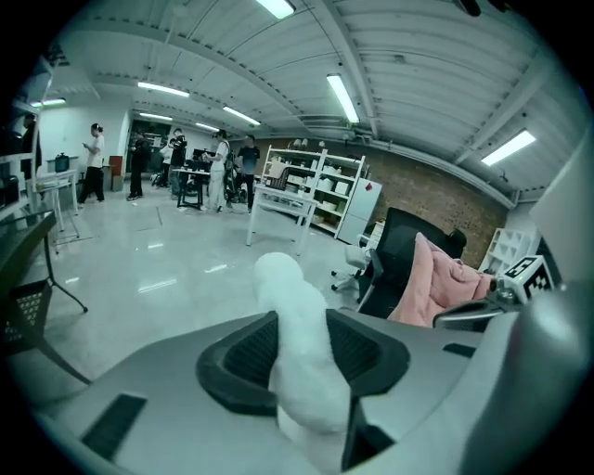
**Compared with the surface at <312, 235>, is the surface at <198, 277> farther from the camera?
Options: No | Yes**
No

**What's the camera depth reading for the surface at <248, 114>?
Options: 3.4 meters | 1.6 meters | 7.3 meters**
3.4 meters

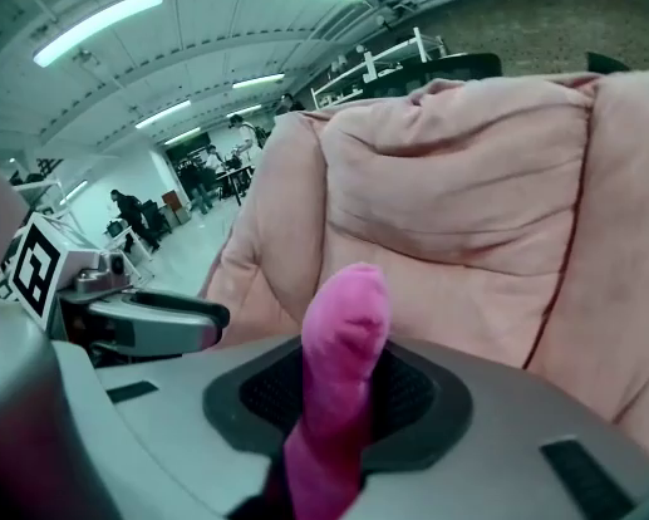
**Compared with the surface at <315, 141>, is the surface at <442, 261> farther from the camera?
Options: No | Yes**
No

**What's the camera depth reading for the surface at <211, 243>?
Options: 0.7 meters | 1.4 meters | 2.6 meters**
2.6 meters

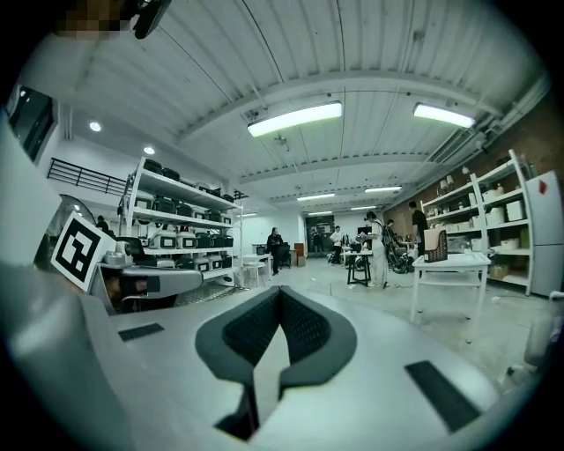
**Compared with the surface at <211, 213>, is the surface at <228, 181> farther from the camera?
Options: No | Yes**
Yes

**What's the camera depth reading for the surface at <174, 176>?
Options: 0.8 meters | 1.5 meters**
1.5 meters

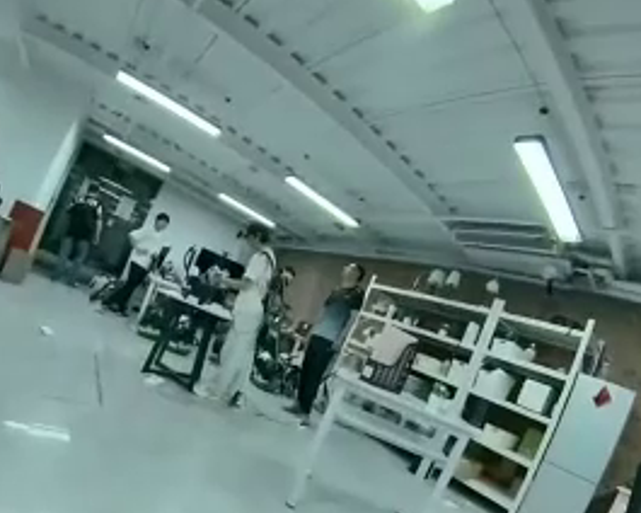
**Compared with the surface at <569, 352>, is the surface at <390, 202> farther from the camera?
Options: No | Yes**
Yes

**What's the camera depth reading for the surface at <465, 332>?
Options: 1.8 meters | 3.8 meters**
3.8 meters

